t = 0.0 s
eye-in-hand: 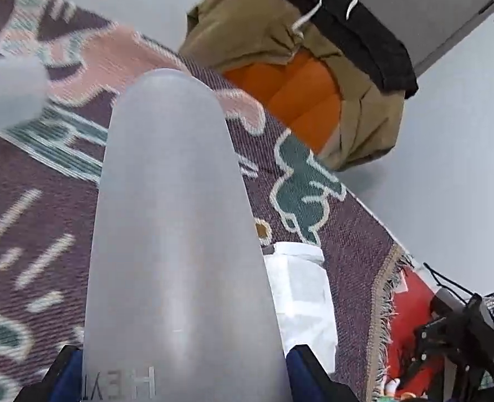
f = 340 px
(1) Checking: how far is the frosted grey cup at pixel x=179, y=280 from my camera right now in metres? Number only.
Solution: 0.094
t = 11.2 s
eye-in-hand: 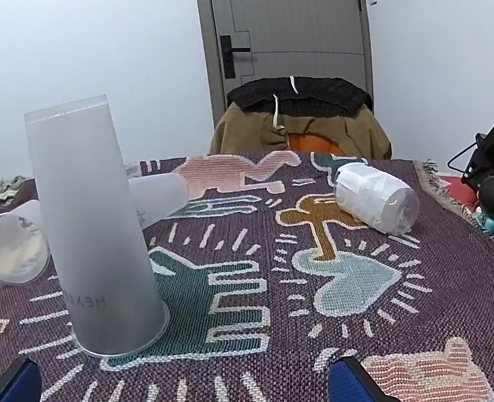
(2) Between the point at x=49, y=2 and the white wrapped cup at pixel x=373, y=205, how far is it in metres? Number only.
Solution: 2.023
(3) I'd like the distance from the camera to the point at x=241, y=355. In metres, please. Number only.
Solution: 0.225
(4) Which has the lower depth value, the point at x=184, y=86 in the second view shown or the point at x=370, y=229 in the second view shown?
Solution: point at x=370, y=229 in the second view shown
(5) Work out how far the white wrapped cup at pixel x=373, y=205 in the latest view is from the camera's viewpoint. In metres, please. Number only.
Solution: 0.386
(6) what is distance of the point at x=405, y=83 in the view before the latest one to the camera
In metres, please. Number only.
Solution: 0.770
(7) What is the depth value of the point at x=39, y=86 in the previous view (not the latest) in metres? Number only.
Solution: 0.221
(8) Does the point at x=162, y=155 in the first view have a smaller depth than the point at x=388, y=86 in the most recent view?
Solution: Yep
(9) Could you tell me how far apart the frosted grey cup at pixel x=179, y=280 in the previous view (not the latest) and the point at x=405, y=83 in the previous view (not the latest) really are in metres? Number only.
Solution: 0.866
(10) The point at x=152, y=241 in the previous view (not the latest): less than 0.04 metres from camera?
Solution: Nope
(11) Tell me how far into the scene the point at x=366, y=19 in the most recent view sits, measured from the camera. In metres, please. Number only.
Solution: 1.619
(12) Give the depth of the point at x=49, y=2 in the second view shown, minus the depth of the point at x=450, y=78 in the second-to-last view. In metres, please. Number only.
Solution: 0.298
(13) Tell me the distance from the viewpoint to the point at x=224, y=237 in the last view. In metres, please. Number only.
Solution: 0.403
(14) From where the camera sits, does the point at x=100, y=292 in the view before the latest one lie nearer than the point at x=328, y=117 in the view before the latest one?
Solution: Yep
